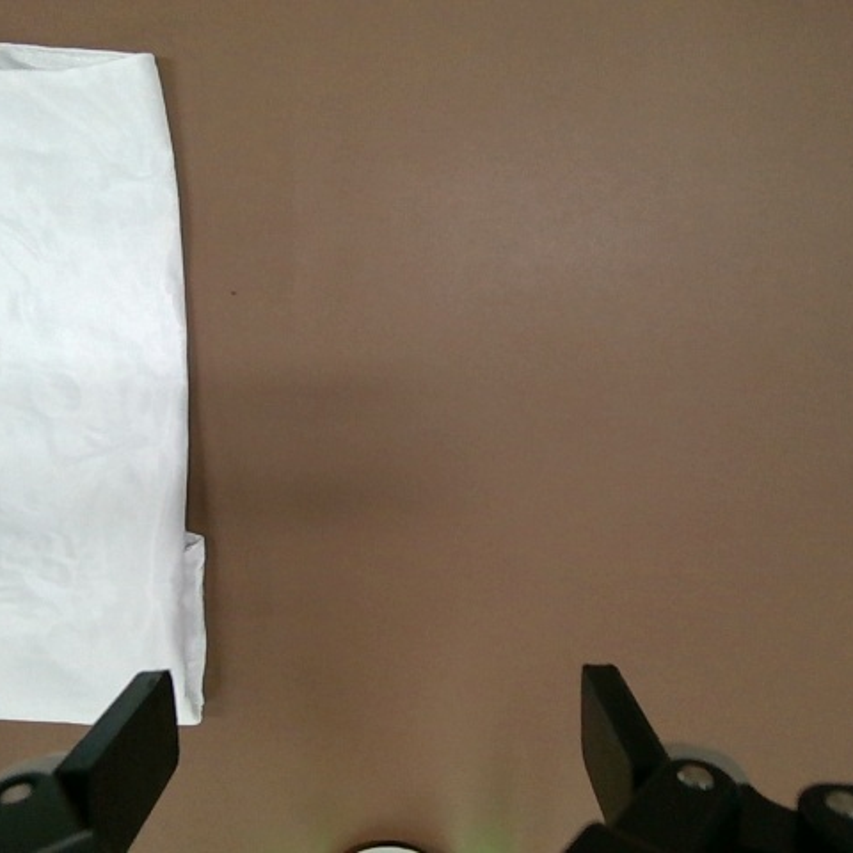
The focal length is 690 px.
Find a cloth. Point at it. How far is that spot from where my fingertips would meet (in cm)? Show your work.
Where the fingertips would meet: pixel (380, 679), depth: about 16.4 cm
Cloth: pixel (27, 569), depth: about 62.3 cm
Forward = object depth - fingertip depth = 62.3 - 16.4 = 45.9 cm
Right of the fingertips: about -35.3 cm
Down from the fingertips: about 6.8 cm
Total distance = sqrt(forward^2 + right^2 + down^2) = sqrt(45.9^2 + (-35.3)^2 + 6.8^2) = 58.3 cm
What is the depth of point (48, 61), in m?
0.551
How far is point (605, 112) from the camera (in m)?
0.561
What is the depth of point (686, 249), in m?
0.581
